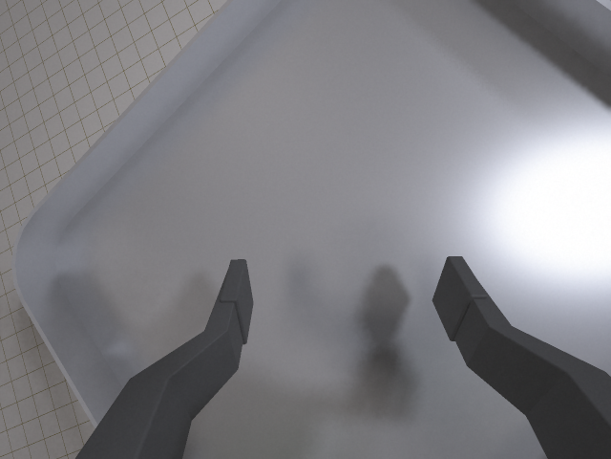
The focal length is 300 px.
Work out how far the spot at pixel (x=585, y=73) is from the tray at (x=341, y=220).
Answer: 120 millimeters
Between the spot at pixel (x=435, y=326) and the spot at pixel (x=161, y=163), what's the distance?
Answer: 164 millimeters
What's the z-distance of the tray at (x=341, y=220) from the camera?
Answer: 146 millimeters
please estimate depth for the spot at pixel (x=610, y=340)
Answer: 120 millimeters
